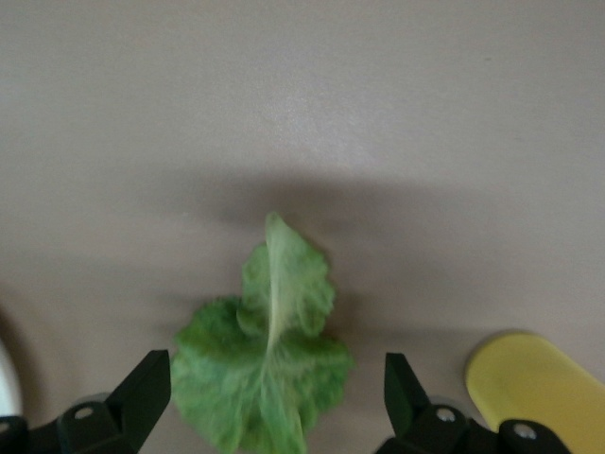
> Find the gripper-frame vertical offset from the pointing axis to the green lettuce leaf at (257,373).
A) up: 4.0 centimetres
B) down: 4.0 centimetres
B
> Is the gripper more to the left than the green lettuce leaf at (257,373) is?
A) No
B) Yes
A
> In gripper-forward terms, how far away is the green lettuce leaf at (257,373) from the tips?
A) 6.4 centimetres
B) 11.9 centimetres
A
